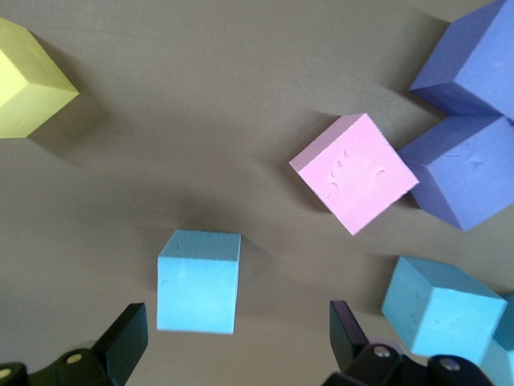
Measured left/right from the fingertips, the yellow block seen at (36, 90) sits 142 mm to the left.
Seen from the wrist camera, the blue block seen at (198, 261) is offset from the fingertips by 32 mm to the left.
Between the purple block seen at (467, 78) and the pink block seen at (350, 165), the closer to the fingers is the pink block.
